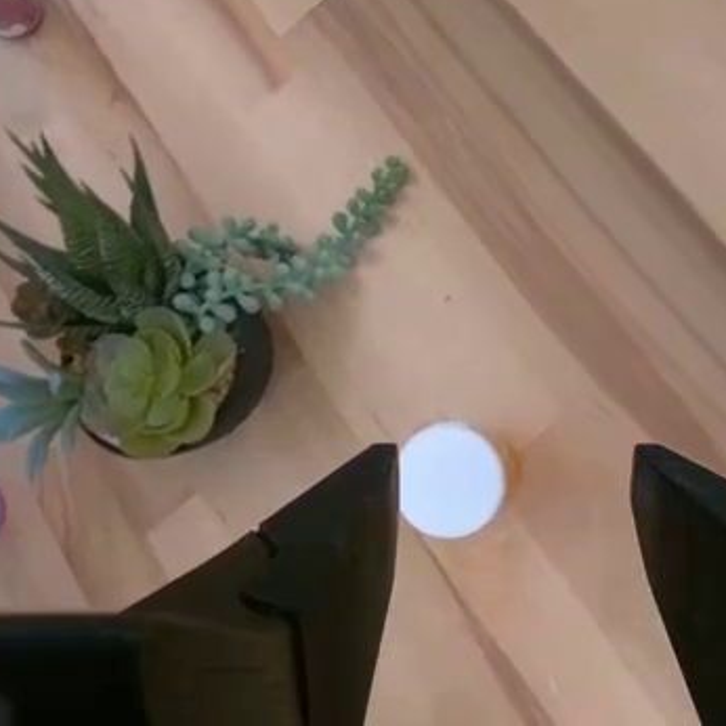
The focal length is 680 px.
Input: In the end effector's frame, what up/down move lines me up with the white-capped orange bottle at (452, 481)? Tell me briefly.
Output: Move 86 mm down.
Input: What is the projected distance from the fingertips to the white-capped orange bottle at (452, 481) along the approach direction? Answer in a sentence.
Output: Projected onto the approach axis, the distance from the fingertips to the white-capped orange bottle at (452, 481) comes to 138 mm.
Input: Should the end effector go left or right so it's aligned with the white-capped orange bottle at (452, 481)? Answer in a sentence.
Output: Horizontally, the white-capped orange bottle at (452, 481) is offset from the gripper to the left.
